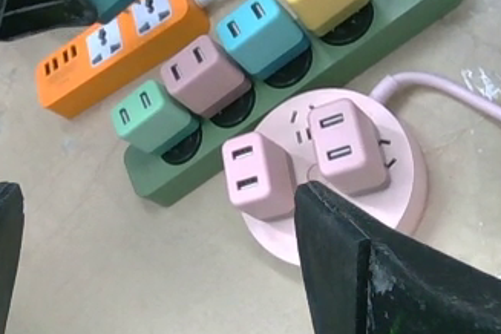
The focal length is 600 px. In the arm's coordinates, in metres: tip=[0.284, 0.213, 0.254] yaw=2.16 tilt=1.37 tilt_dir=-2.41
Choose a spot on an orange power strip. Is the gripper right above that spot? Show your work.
Orange power strip: at (114, 52)
Spot straight below the gripper: (413, 308)
Error right in the image ≈ -0.186 m
Error up in the image ≈ 0.210 m
Image right, in the arm's axes = (cos(yaw), sin(yaw)) = (cos(2.16), sin(2.16)) = (-0.556, 0.831)
Image up, in the arm's axes = (-sin(yaw), cos(yaw)) = (-0.831, -0.556)
Move = error right * image right + error up * image up = -0.186 * (-0.556, 0.831) + 0.210 * (-0.831, -0.556) = (-0.071, -0.271) m
Target = tip + move = (0.284, 0.213) + (-0.071, -0.271) = (0.213, -0.058) m
Length of the move = sqrt((-0.071)^2 + (-0.271)^2) = 0.280 m
Lined up (within 0.02 m)? 0.280 >= 0.02, so no
